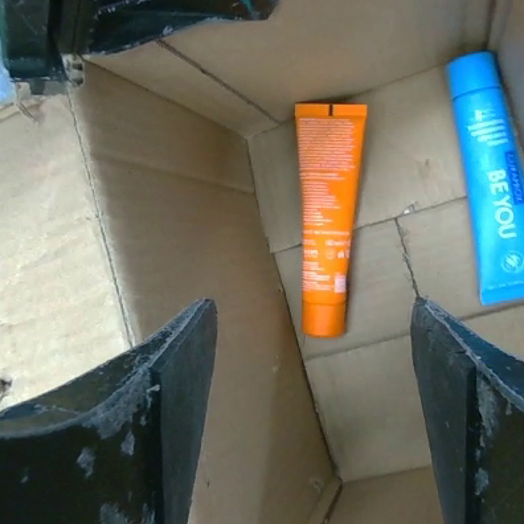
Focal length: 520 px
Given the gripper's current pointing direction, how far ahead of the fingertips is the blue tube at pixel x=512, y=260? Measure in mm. Approximately 102 mm.
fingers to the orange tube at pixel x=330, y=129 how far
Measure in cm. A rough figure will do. Approximately 19 cm.
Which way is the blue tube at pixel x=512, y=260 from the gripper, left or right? Right.
